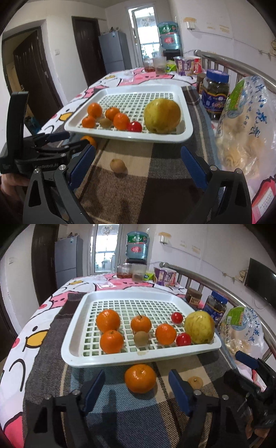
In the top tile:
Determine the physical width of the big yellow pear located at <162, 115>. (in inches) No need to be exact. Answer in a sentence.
The width across the big yellow pear located at <162, 115> works out to 3 inches.
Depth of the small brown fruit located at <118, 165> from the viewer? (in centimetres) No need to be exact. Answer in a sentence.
In this image, the depth of the small brown fruit located at <118, 165> is roughly 15 centimetres.
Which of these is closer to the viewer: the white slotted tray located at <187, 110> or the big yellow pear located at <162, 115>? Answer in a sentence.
Of the white slotted tray located at <187, 110> and the big yellow pear located at <162, 115>, the one in front from the camera's view is the big yellow pear.
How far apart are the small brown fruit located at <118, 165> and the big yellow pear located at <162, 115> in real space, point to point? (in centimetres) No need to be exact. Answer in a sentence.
distance from the small brown fruit located at <118, 165> to the big yellow pear located at <162, 115> is roughly 11 centimetres
